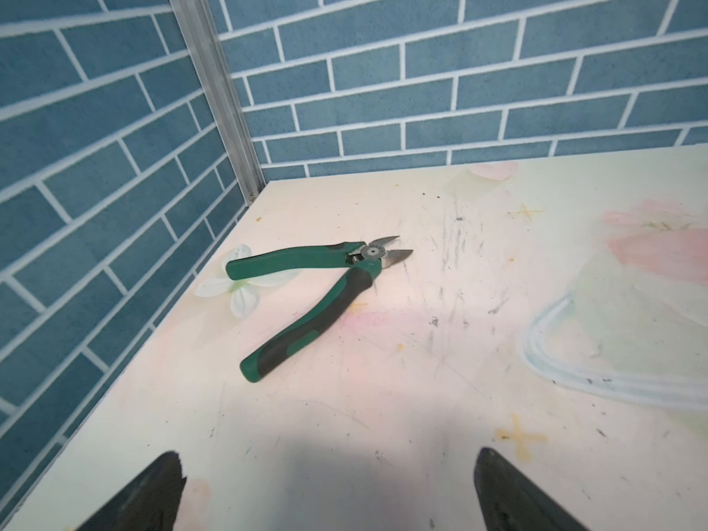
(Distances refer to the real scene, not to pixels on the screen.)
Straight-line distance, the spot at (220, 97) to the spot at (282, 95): 8.7 centimetres.
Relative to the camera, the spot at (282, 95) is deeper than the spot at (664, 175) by 8.2 centimetres.
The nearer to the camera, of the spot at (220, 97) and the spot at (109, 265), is the spot at (109, 265).
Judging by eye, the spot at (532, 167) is 37.7 centimetres from the camera.
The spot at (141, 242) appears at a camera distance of 32.6 centimetres.
